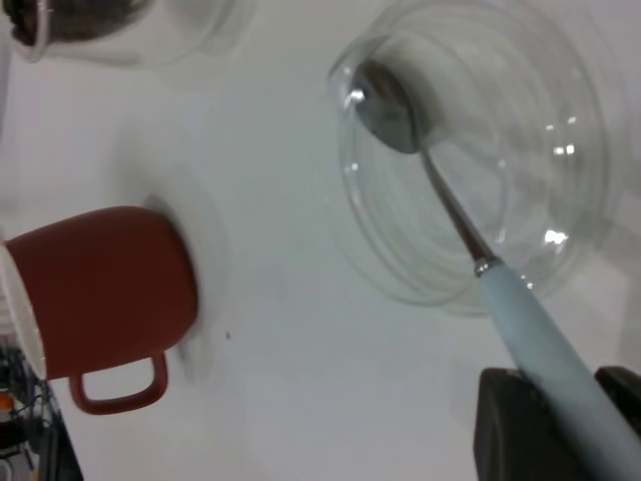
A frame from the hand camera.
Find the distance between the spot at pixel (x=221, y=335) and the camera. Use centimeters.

Depth: 34.9cm.

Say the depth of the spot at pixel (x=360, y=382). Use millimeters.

About 247mm from the camera.

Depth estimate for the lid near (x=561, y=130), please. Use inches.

5.9in or so.

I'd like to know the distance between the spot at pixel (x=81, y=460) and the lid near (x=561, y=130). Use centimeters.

85.0cm

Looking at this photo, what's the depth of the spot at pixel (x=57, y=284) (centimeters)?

Depth: 31.3cm.

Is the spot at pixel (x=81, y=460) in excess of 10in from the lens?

Yes.

